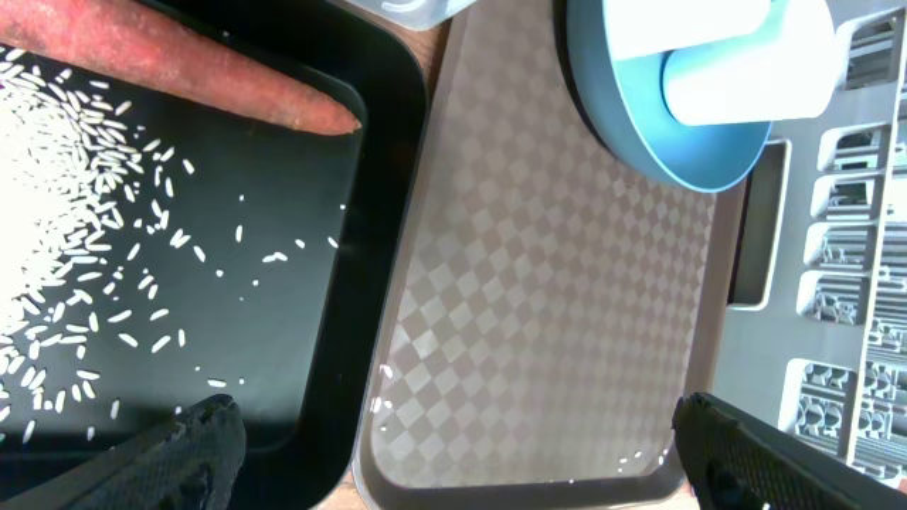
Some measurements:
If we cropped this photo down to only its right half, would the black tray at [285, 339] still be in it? no
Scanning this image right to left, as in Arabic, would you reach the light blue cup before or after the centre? before
